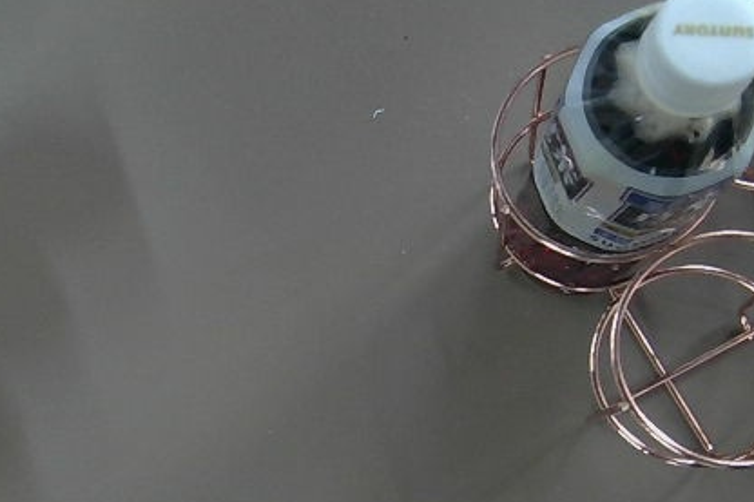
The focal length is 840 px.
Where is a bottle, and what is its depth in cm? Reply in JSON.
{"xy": [655, 124], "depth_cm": 24.3}
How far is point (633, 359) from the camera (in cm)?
41.8
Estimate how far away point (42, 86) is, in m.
0.475
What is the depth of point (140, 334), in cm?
45.3
